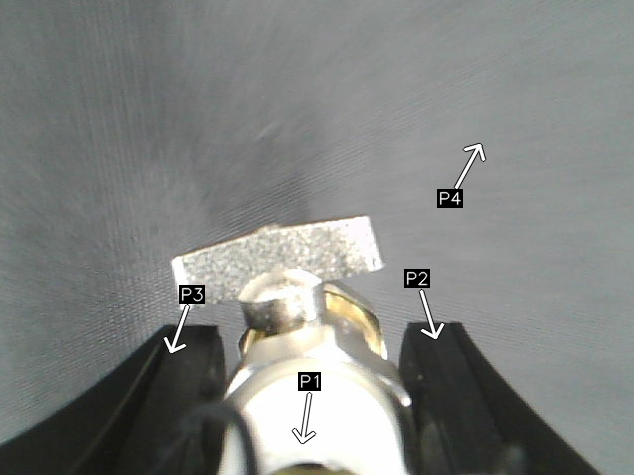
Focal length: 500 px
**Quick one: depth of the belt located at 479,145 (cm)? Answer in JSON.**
{"answer_cm": 20.0}

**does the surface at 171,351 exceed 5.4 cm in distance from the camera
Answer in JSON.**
{"answer": true}

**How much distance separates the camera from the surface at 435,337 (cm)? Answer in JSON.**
{"answer_cm": 10.0}

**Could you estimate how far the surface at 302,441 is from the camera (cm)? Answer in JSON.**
{"answer_cm": 8.8}

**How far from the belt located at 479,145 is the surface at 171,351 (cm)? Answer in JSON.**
{"answer_cm": 14.9}

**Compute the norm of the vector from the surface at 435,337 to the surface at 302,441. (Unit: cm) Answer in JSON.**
{"answer_cm": 3.2}

